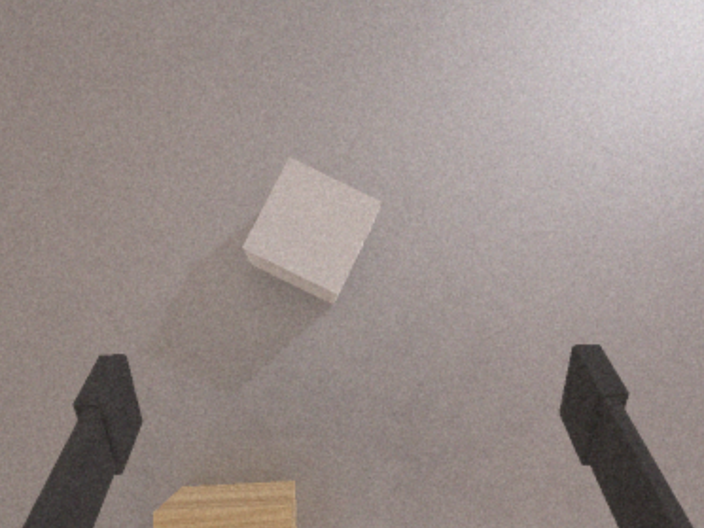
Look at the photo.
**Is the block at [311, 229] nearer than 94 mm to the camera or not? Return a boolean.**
False

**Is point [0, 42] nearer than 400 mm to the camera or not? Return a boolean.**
True

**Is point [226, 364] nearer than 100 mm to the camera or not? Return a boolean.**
False

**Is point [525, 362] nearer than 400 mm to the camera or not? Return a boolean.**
True

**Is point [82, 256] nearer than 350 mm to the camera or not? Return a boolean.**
True

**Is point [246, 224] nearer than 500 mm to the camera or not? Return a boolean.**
True

